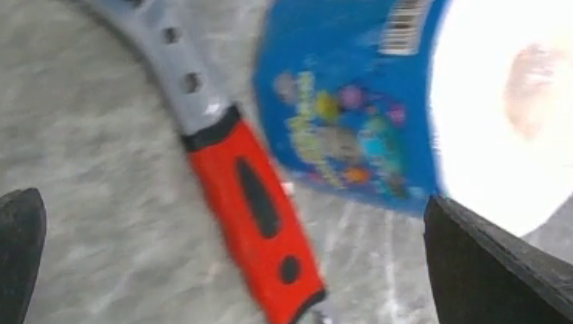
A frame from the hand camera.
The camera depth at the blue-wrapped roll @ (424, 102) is 215 mm.
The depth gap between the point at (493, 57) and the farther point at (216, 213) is 54 mm.
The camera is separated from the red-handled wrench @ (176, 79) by 257 mm.
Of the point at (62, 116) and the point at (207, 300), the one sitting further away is the point at (207, 300).
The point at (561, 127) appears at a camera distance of 259 mm.
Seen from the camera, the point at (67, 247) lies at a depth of 250 mm.
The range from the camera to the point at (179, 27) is 254 mm.
